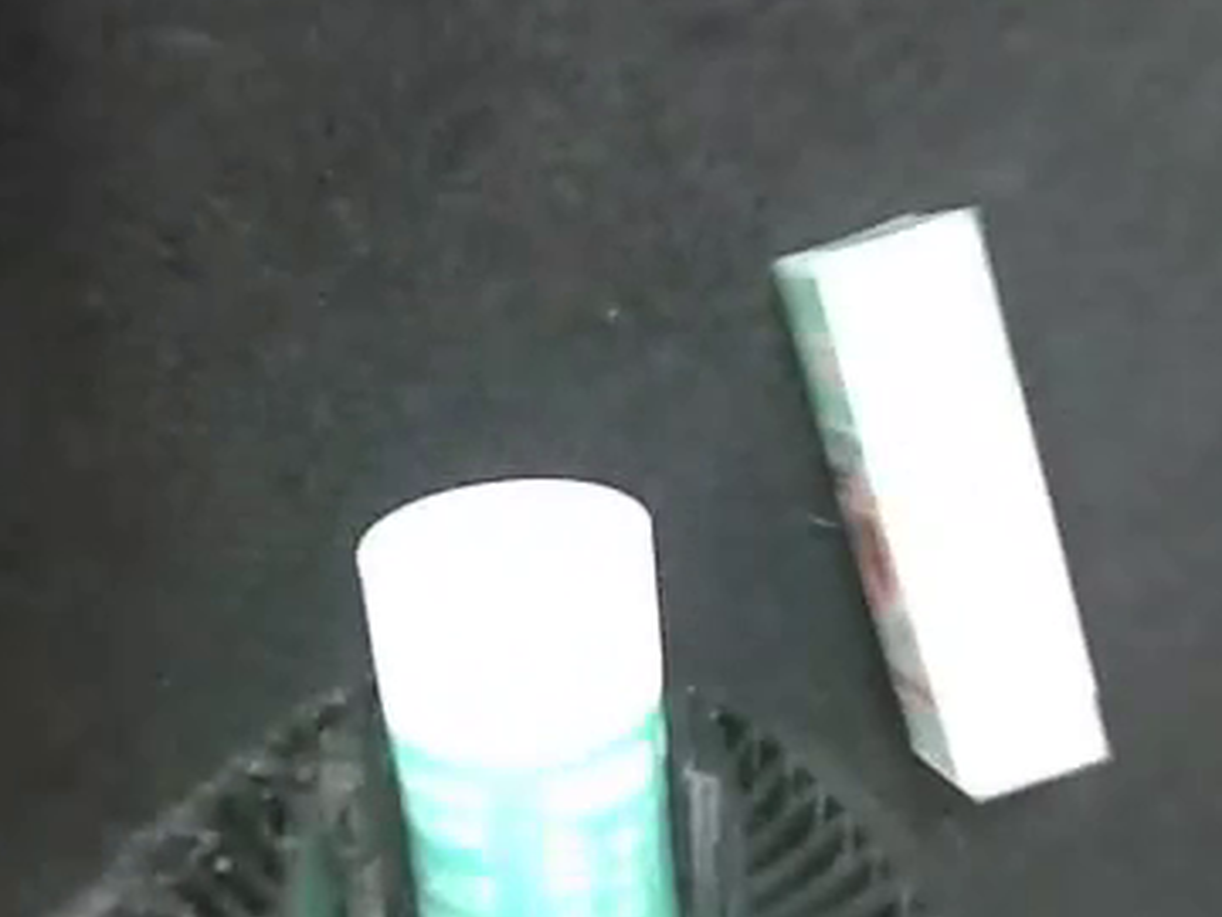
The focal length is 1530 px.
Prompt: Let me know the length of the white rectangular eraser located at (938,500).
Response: 7.1 centimetres.

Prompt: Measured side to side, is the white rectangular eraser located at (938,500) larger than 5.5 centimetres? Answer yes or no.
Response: No.

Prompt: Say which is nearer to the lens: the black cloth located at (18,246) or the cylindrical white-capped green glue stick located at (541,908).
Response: The cylindrical white-capped green glue stick.

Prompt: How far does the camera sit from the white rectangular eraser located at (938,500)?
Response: 18.1 centimetres.

